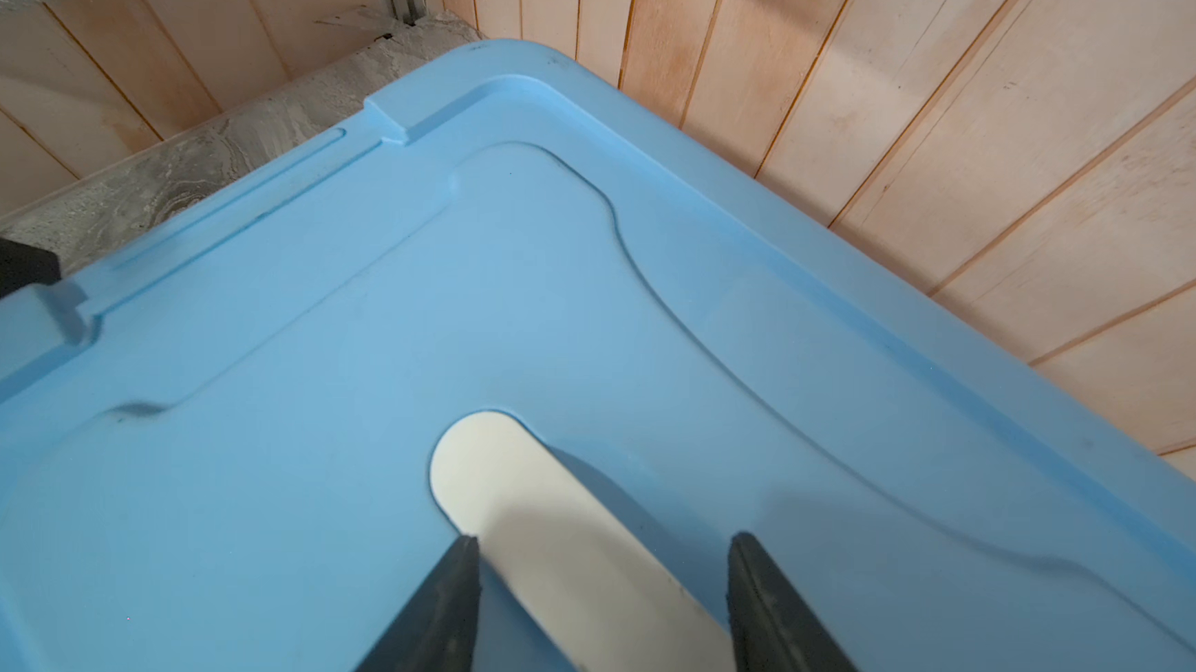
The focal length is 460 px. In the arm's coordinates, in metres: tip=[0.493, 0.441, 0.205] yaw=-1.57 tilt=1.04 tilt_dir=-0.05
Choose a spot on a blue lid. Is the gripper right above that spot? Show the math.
Blue lid: pixel (503, 248)
Going straight down, the gripper lands at: (594, 561)
Error right in the image ~ -0.028 m
Error up in the image ~ 0.078 m
Image right, in the arm's axes = (cos(yaw), sin(yaw)) = (cos(-1.57), sin(-1.57)) = (0.001, -1.000)
Image up, in the arm's axes = (-sin(yaw), cos(yaw)) = (1.000, 0.001)
Move = error right * image right + error up * image up = -0.028 * (0.001, -1.000) + 0.078 * (1.000, 0.001) = (0.078, 0.028) m
New position = tip + move = (0.493, 0.441) + (0.078, 0.028) = (0.571, 0.469) m
Length of the move = sqrt(0.078**2 + 0.028**2) = 0.083 m
Lined up (within 0.02 m)? 0.083 >= 0.02, so no
